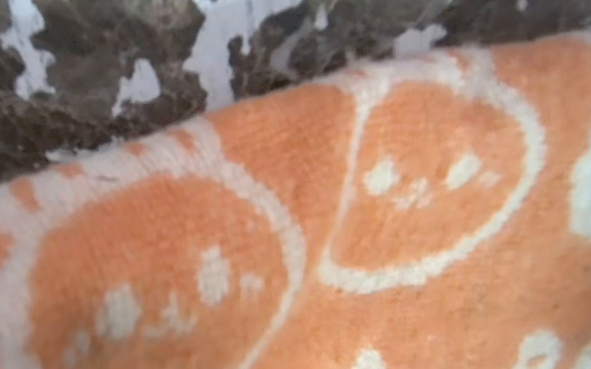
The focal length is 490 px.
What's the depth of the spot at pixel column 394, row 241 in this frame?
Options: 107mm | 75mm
107mm
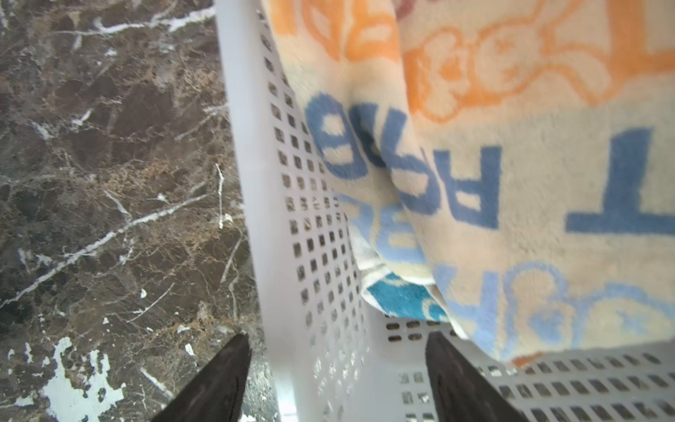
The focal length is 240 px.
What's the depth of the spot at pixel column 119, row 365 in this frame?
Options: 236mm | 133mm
236mm
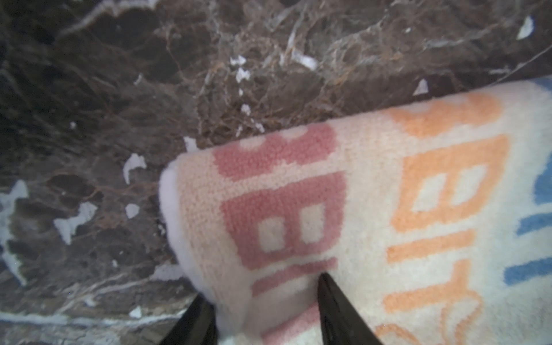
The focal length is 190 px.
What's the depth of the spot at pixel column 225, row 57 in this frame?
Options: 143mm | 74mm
74mm
